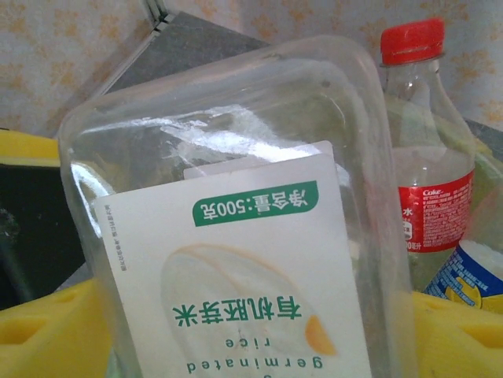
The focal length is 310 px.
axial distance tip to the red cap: 0.102 metres.
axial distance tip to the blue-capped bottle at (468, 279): 0.046 metres.
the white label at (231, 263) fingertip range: 0.028 metres.
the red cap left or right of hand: Right.
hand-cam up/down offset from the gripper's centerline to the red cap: 0.070 metres up.
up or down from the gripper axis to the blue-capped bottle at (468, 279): Down.
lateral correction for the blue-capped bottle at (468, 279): Right.
